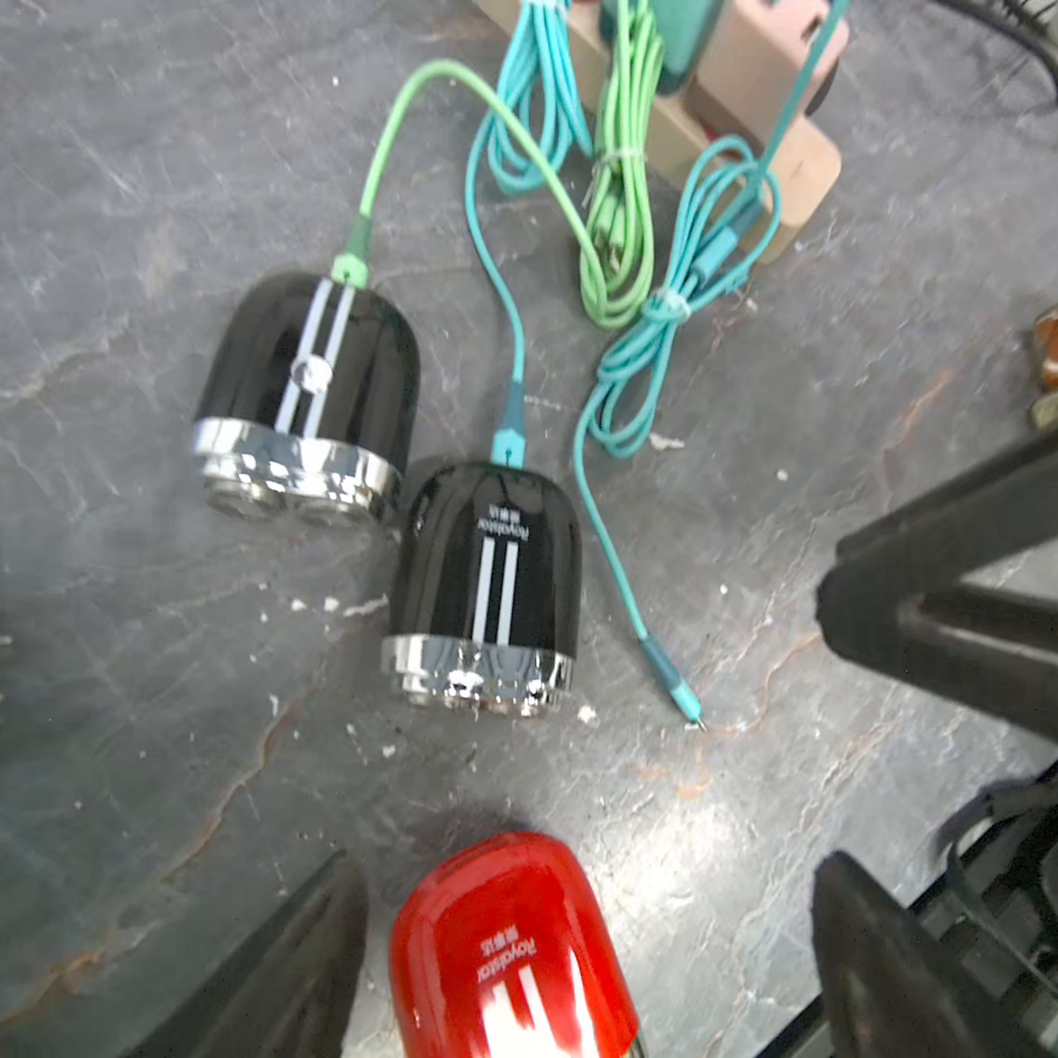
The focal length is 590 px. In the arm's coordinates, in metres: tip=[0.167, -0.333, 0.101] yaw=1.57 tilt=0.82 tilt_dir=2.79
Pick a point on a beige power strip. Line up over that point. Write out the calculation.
Beige power strip: pixel (807, 160)
Where the gripper would land: (484, 800)
Offset right in the image ≈ 0.123 m
Offset up in the image ≈ 0.241 m
Image right, in the arm's axes = (cos(yaw), sin(yaw)) = (cos(1.57), sin(1.57)) = (0.001, 1.000)
Image up, in the arm's axes = (-sin(yaw), cos(yaw)) = (-1.000, 0.001)
Move = offset right × image right + offset up × image up = 0.123 × (0.001, 1.000) + 0.241 × (-1.000, 0.001) = (-0.241, 0.123) m
Goal = tip + move = (0.167, -0.333) + (-0.241, 0.123) = (-0.074, -0.210) m
Distance to move = √((-0.241)² + 0.123²) = 0.271 m
Lined up to begin with (within 0.02 m)? 0.271 ≥ 0.02, so no
